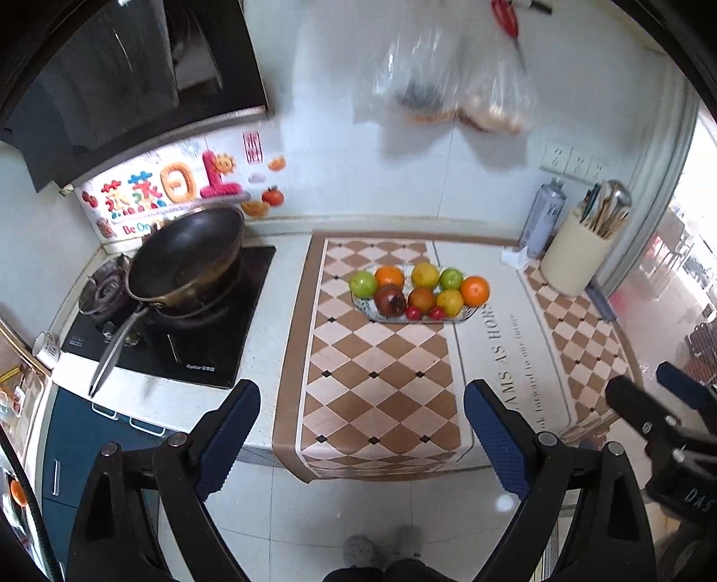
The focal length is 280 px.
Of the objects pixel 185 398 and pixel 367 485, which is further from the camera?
pixel 367 485

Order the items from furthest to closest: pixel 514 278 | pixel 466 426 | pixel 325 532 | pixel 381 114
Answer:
pixel 325 532 > pixel 514 278 > pixel 381 114 > pixel 466 426

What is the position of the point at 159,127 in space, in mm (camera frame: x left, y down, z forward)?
(447, -393, 392)

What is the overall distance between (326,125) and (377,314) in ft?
1.440

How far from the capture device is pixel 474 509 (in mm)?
865

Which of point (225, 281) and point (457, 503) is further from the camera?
point (457, 503)

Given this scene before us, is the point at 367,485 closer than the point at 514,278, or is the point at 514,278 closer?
the point at 514,278

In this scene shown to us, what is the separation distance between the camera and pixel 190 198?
0.642m

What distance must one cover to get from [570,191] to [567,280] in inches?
11.23

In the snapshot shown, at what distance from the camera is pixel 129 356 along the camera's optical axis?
47.5 centimetres

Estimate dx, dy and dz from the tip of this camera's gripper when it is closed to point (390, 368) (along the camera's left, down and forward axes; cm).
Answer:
(-5.4, 8.3, 35.7)

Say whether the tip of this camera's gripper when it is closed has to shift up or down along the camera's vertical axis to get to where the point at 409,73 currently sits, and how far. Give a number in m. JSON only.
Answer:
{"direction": "up", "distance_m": 0.424}

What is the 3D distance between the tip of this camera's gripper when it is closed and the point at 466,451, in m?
0.391

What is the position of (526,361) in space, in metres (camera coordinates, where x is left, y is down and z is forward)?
(-0.343, 0.120, 0.485)

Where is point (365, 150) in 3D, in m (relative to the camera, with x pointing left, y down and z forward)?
(-0.013, -0.361, 0.574)

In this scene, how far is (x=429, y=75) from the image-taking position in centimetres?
34.5

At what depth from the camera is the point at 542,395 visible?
43.5 centimetres

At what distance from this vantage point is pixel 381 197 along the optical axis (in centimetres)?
67.6

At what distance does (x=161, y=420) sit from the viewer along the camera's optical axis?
39.8 centimetres

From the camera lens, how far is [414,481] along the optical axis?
968 mm

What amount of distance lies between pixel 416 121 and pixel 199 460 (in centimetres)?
62.5

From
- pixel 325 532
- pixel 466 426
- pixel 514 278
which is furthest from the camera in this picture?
pixel 325 532

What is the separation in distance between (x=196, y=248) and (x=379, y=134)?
1.716 feet

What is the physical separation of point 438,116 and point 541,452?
1.958 feet

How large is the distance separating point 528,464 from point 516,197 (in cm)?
78.0

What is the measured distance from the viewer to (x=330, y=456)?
39.8 centimetres

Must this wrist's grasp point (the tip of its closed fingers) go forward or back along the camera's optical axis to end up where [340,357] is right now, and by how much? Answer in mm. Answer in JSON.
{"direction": "forward", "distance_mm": 370}
